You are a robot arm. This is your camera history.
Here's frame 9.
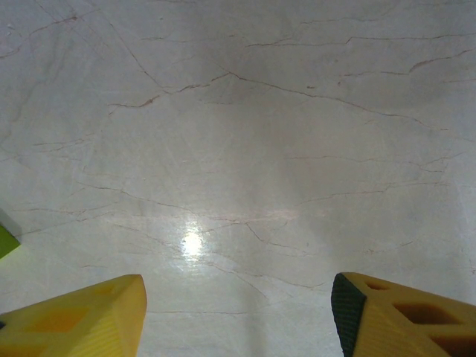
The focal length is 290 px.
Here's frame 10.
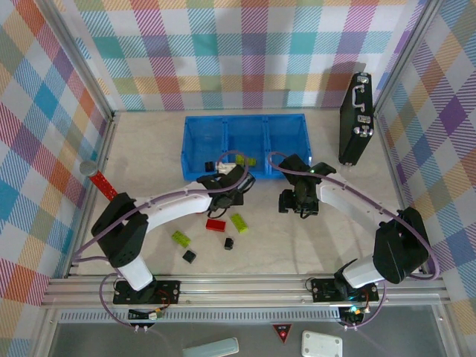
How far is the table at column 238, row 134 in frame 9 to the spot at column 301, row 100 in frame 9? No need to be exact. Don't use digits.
Thirty-eight millimetres.
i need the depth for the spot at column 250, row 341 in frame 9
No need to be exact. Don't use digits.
Two hundred eight millimetres.
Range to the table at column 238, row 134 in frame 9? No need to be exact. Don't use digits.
One hundred sixty millimetres.
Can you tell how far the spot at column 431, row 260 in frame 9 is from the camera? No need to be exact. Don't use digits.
One hundred seventy-eight millimetres.
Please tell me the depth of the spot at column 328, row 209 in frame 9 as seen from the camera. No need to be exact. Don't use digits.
One hundred seventy-one millimetres.
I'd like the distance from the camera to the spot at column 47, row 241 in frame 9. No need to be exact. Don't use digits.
One hundred ninety millimetres.
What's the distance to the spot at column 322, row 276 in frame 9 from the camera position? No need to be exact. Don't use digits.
One hundred eighty-six millimetres.
